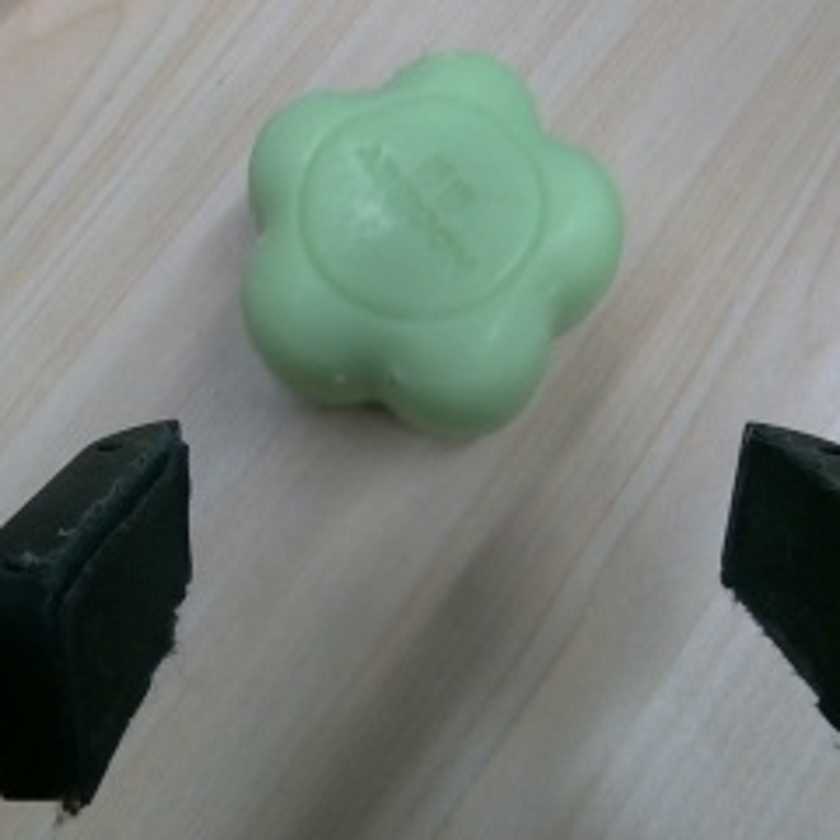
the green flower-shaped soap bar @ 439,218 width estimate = 2.2 inches.
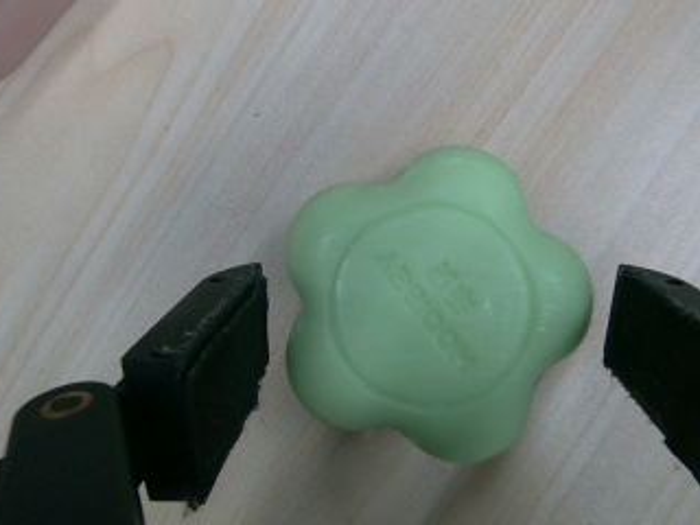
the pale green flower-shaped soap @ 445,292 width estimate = 2.2 inches.
